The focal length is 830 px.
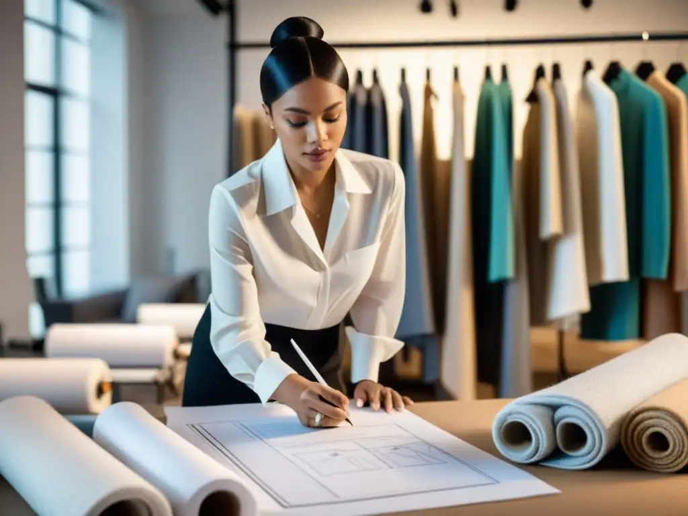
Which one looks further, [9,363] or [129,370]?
[129,370]

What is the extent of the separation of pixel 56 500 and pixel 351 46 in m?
2.23

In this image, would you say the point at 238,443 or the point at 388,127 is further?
the point at 388,127

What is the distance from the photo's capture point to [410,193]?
297cm

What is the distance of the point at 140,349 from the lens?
2.18m

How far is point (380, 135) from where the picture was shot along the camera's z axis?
310 cm

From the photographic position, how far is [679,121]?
9.39 feet

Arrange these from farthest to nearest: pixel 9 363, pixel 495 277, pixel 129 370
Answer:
pixel 495 277 → pixel 129 370 → pixel 9 363

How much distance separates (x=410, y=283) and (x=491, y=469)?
81.9 inches

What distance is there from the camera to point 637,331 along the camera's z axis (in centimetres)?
299

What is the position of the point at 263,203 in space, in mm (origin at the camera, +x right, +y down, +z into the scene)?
(-118, -79, 1215)

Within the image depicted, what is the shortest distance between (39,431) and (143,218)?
4.49m

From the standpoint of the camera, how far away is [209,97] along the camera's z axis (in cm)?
514

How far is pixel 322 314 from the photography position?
1.29 meters

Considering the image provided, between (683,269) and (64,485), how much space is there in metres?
2.56

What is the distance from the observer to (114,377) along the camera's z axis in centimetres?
216

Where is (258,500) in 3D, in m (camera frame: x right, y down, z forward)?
(-0.08, 0.23, 0.78)

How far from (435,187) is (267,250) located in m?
1.99

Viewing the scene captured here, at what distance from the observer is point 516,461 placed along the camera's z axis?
92 cm

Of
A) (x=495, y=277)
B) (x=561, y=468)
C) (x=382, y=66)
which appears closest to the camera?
(x=561, y=468)

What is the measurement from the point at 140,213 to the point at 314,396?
4.36m

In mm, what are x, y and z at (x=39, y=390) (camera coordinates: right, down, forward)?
(-443, 193, 1204)

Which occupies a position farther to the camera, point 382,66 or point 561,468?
point 382,66
